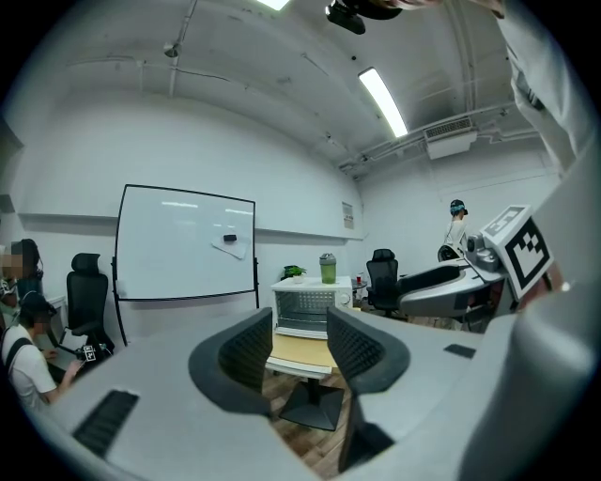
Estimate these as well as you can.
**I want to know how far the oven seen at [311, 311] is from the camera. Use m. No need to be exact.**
0.90 metres.

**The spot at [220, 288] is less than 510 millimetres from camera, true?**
No

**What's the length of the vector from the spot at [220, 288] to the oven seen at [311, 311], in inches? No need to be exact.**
Approximately 32 inches.

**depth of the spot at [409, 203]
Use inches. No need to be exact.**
The camera is 102 inches from the spot at [409, 203].

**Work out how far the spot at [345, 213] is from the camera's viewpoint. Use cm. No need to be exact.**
Looks like 295 centimetres.

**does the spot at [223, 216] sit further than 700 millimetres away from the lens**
Yes

